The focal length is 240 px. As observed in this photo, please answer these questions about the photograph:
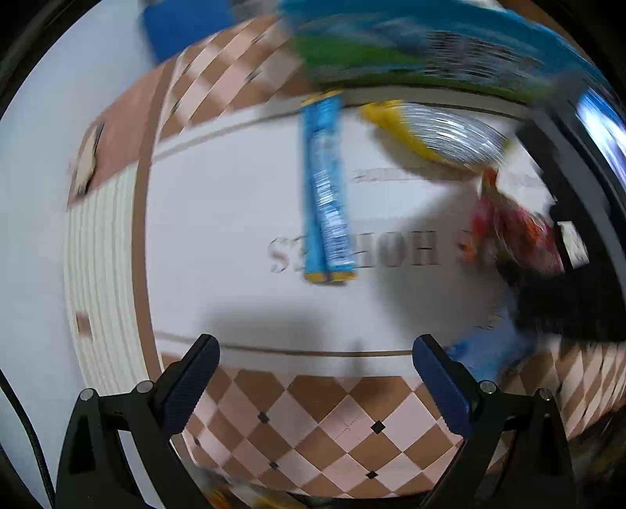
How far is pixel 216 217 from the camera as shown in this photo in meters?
0.215

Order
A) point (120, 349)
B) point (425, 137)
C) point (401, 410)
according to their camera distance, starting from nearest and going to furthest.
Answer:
point (425, 137) < point (401, 410) < point (120, 349)

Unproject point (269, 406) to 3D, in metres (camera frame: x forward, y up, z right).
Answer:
(0.206, -0.139, -0.045)

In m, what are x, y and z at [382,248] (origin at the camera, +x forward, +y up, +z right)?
(0.185, 0.014, 0.054)

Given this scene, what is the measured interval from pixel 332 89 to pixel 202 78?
0.194 metres

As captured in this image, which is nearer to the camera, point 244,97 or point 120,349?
point 244,97

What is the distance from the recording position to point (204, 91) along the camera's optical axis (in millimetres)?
222

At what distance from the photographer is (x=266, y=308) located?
0.205 m

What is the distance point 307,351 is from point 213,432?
0.175 m

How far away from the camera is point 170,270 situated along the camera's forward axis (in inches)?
8.99

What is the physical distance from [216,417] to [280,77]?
387mm

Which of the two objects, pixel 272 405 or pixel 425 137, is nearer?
pixel 425 137

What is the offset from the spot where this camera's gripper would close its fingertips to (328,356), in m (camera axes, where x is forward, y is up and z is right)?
(0.064, -0.042, 0.012)

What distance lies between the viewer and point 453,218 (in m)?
0.172

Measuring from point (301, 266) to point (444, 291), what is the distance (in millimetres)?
121

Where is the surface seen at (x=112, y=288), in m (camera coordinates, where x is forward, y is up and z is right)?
(0.255, -0.032, -0.295)

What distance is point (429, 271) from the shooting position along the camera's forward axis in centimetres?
17.7

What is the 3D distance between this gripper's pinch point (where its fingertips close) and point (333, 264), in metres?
0.064

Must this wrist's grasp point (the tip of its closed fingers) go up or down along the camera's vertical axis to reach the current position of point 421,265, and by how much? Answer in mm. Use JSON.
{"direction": "up", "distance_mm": 36}

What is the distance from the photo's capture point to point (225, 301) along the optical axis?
0.213m

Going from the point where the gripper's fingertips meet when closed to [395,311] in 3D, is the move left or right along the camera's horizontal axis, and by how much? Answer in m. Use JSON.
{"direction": "right", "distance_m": 0.065}

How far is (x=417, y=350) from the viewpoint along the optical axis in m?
0.098

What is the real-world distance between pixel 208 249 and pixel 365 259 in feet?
0.481

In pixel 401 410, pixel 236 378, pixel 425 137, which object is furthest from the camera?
pixel 236 378

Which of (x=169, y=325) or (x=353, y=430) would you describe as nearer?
(x=353, y=430)

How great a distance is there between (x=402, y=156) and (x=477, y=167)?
0.224ft

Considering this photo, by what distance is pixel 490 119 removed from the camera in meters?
0.156
